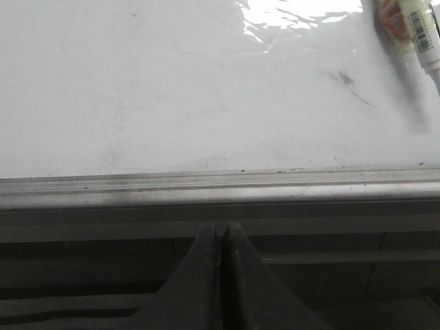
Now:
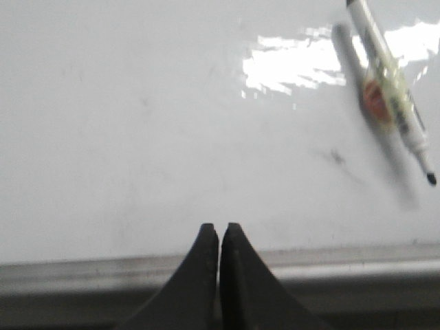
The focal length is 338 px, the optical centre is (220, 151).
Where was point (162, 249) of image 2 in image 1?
[155, 168]
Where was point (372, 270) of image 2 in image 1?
[375, 193]
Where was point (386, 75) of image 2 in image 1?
out of view
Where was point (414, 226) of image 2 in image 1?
[422, 150]
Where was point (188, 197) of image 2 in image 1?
[183, 115]
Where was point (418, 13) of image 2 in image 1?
out of view
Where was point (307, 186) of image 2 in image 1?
[312, 107]
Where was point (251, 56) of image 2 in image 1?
out of view
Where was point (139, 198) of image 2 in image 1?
[130, 114]
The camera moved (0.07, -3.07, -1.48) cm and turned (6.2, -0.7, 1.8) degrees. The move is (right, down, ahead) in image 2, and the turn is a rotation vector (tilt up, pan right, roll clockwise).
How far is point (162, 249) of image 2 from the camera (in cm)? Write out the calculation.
In image 1: (155, 168)
Lens distortion: small
Without the rotation = (155, 168) rotated by (-6.2, 0.7, -1.8) degrees = (160, 207)
Shift in y = 207 - 249 = -42 px
Pixels from centre = 207 - 151 = 56 px
Depth = (focal length · move down - pixels from centre · move ahead) / shift = (338 · (-3.07) - 56 · (-1.48)) / (-42) = (-1037.66 - (-82.88)) / (-42) = -954.78 / (-42) = 22.7 cm
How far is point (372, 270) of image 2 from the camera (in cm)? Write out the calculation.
In image 1: (375, 193)
Lens distortion: small
Without the rotation = (375, 193) rotated by (-6.2, 0.7, -1.8) degrees = (385, 226)
Shift in y = 226 - 270 = -44 px
Pixels from centre = 226 - 151 = 75 px
Depth = (focal length · move down - pixels from centre · move ahead) / shift = (338 · (-3.07) - 75 · (-1.48)) / (-44) = (-1037.66 - (-111)) / (-44) = -926.66 / (-44) = 21.1 cm
